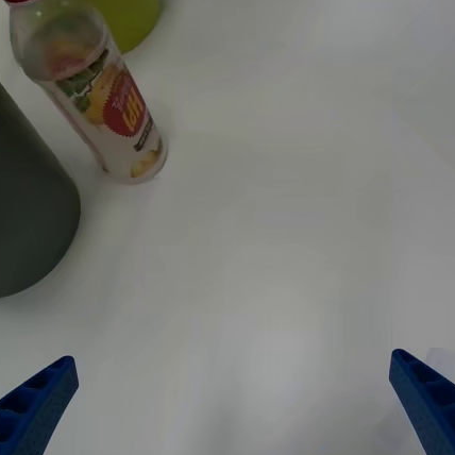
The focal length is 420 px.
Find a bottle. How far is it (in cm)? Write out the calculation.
Location: (55, 38)
Endpoints: (35, 82), (109, 31)
Size in the image = √((109 - 35)² + (82 - 31)²) = 90 px
Actual size ≈ 6.4 cm
Distance from the camera = focal length × actual size / size in the image = 420 × 6.4 / 90 = 29.9 cm
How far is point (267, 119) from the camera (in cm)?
42.3
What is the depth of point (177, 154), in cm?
42.6
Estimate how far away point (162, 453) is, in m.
0.327
